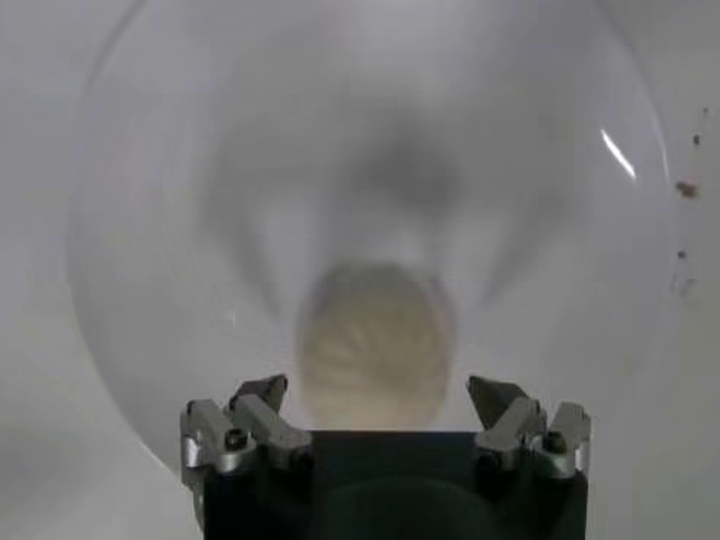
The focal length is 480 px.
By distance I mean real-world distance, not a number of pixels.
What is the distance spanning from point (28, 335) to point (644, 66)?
14.74 inches

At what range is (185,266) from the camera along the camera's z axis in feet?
0.827

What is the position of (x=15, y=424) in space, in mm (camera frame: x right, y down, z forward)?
(-186, 83, 255)

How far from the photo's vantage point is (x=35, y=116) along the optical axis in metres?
0.239

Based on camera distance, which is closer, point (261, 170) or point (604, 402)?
point (261, 170)

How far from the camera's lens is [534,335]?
28.4cm

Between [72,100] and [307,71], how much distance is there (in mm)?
120

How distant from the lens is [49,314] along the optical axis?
25.1 centimetres

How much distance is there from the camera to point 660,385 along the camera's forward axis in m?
0.305

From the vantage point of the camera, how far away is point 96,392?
0.258 m

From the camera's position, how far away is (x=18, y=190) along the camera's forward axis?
242mm

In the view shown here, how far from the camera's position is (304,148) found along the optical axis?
25.4cm

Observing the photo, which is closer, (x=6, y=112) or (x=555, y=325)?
(x=6, y=112)

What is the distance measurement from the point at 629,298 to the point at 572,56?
0.459ft

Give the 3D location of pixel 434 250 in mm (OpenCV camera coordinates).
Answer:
(42, -11, 271)

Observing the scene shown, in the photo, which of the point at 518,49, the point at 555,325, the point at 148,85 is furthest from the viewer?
the point at 555,325

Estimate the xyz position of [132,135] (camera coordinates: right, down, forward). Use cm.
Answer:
(-11.1, -6.6, 23.3)

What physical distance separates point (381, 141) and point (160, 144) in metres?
0.114

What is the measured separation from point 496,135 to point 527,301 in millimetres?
96

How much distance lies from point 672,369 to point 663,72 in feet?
0.594

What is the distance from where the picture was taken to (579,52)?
0.253 meters

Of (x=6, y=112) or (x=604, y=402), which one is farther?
(x=604, y=402)

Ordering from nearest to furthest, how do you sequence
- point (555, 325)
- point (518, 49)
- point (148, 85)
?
point (148, 85) → point (518, 49) → point (555, 325)
